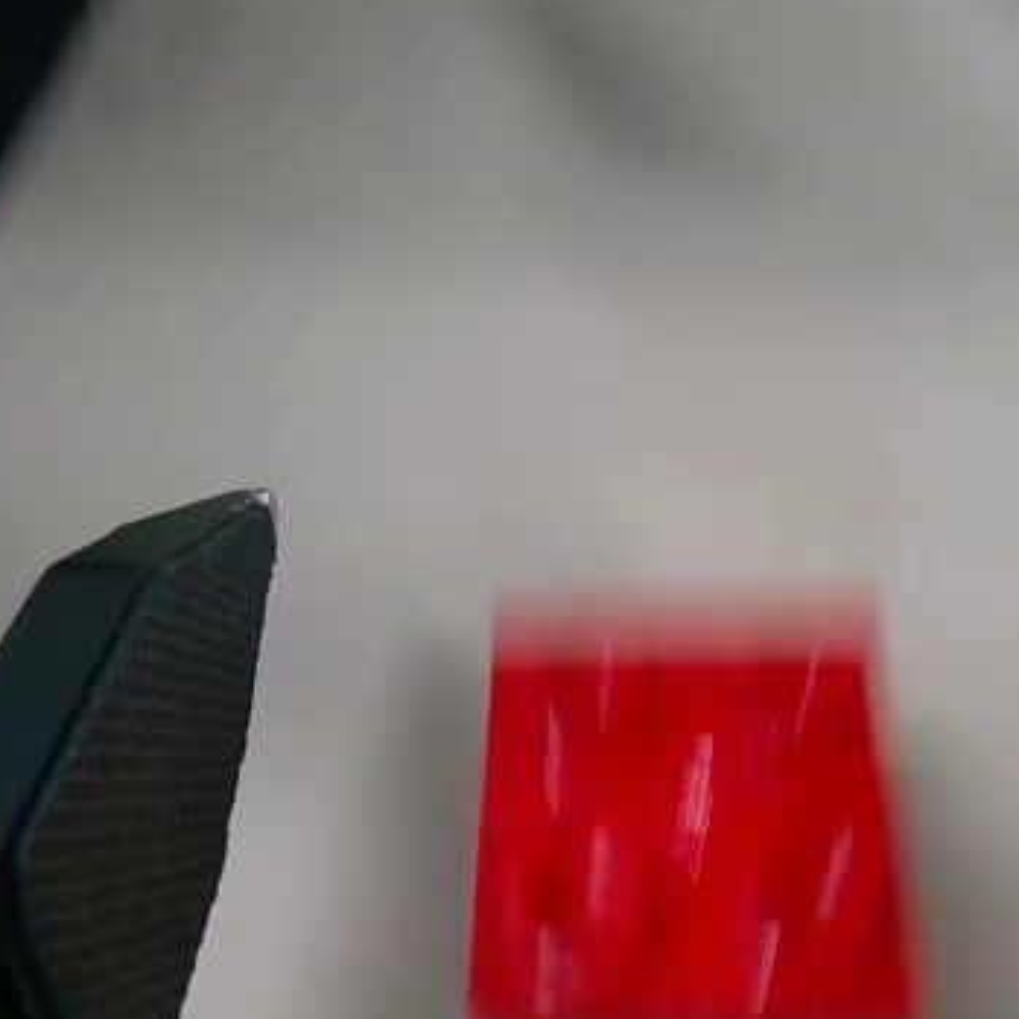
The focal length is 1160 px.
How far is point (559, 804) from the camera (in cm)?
9.5
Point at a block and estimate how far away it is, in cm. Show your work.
Position in the image: (696, 827)
Opposite edges: (478, 847), (899, 842)
Apparent span = √((899 - 478)² + (847 - 842)²) = 421 px
Actual span ≈ 3.3 cm
Depth = focal length × actual span / apparent span = 1160 × 3.3 / 421 = 9.1 cm
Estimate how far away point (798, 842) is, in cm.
9.0
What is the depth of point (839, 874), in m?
0.09
